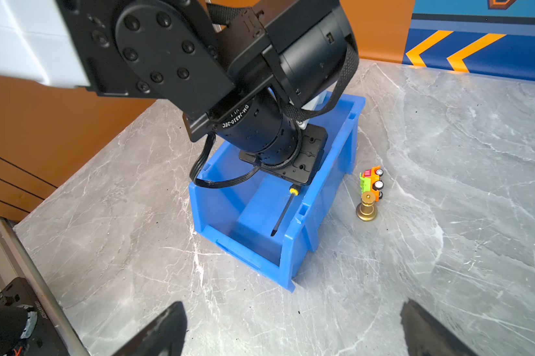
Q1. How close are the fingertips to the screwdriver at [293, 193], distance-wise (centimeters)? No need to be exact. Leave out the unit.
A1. 26

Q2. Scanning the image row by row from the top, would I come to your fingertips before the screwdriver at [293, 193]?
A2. no

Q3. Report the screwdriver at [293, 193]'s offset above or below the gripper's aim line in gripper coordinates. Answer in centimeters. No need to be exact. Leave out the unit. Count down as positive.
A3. 8

